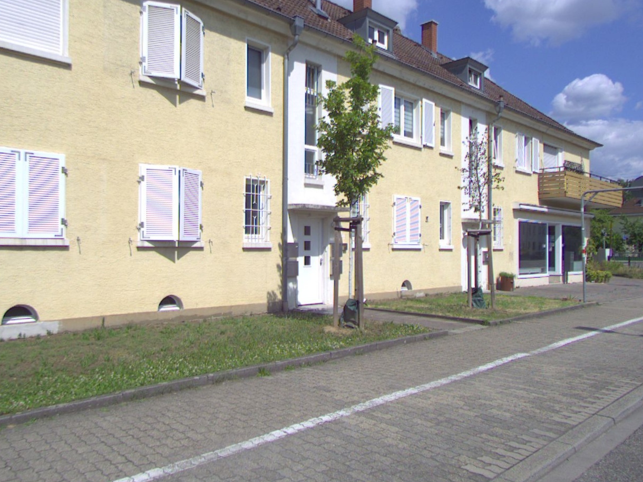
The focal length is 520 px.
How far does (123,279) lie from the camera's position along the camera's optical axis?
8.93 m

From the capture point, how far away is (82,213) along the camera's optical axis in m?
8.37

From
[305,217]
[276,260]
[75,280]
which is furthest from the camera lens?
[305,217]

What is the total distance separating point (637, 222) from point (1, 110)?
3125 inches

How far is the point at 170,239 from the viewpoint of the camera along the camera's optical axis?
952 centimetres

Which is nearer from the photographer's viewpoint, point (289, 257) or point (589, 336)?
point (589, 336)

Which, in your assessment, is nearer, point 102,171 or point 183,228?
point 102,171

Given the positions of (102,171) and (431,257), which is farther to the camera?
(431,257)

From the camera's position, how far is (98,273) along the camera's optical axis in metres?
8.58

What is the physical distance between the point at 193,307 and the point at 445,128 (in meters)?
10.9

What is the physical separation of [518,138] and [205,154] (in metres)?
14.3

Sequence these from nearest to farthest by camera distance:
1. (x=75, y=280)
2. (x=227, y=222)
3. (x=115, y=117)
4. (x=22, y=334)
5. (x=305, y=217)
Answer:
1. (x=22, y=334)
2. (x=75, y=280)
3. (x=115, y=117)
4. (x=227, y=222)
5. (x=305, y=217)

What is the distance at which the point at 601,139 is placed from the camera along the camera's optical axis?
85.0 feet

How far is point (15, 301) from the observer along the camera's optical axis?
758 cm

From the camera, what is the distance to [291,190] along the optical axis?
473 inches

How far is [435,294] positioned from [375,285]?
2685mm

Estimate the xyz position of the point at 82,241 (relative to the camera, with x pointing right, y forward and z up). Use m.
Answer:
(-4.01, 8.37, 0.00)

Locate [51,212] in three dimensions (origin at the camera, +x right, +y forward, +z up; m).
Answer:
(-4.34, 7.98, 0.45)

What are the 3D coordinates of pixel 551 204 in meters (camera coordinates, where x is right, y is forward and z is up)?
(9.18, 22.48, 1.43)

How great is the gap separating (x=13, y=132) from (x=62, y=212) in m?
1.39

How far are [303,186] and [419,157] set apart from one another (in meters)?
5.02

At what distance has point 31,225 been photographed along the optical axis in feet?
25.3

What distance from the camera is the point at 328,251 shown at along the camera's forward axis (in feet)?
42.5
